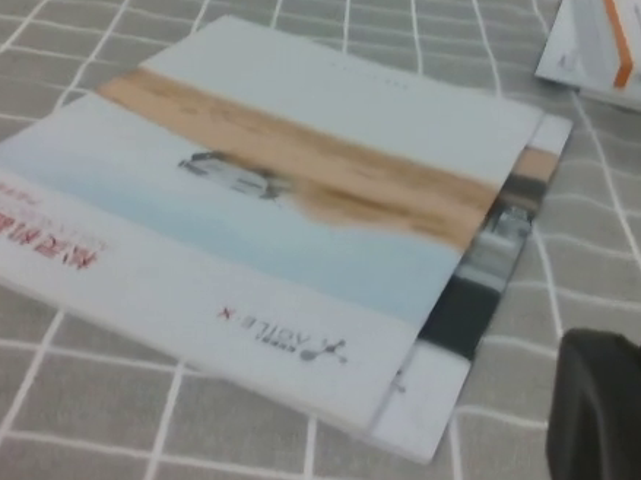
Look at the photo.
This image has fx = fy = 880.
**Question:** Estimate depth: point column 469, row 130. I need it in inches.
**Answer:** It's about 19.8 in away.

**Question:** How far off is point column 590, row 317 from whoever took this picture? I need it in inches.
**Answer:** I'd say 14.9 in.

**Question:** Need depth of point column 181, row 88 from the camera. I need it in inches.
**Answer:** Close to 19.6 in.

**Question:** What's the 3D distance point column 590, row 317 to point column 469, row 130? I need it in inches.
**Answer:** Close to 6.3 in.

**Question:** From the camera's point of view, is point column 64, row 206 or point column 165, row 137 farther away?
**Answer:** Point column 165, row 137 is the farther one.

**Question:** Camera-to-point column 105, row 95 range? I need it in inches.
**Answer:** 18.9 in from the camera.

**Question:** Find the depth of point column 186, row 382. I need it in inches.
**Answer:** Estimated at 12.4 in.

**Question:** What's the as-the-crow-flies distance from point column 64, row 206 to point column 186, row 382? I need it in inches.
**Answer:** Somewhere around 4.6 in.

